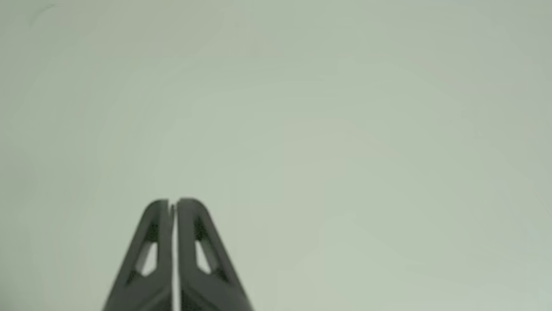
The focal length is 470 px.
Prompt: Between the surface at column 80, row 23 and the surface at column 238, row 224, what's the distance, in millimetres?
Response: ~369 mm

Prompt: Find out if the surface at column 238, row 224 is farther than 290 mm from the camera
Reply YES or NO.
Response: YES

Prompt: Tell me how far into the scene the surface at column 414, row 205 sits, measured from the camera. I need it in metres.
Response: ~0.749 m

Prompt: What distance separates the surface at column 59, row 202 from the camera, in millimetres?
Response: ~622 mm

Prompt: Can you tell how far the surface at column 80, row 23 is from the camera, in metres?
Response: ~0.502 m

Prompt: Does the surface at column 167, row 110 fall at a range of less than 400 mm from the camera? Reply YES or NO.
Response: NO

